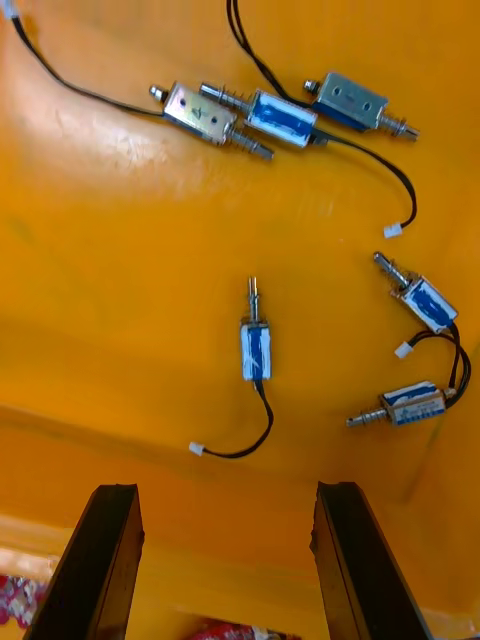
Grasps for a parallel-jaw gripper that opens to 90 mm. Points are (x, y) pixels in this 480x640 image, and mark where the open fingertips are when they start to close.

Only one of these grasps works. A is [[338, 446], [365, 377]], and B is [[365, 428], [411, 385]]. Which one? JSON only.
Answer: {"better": "A", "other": "finger_hits_object"}

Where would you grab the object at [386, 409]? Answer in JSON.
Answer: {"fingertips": [[379, 380], [400, 430]]}

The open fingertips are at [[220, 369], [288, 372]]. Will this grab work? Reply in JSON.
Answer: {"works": true}

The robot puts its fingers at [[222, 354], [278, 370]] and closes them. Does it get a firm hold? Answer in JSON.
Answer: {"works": true}

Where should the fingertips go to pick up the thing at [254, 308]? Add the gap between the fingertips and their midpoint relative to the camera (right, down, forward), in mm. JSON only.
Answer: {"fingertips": [[219, 352], [288, 350]], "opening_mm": 37, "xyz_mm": [13, 22, 211]}

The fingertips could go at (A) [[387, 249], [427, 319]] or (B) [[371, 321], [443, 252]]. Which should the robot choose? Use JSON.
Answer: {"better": "B", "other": "too_narrow"}

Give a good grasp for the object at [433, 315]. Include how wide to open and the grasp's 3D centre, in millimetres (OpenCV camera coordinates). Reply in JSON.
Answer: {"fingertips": [[379, 312], [433, 260]], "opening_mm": 38, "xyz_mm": [91, -12, 204]}

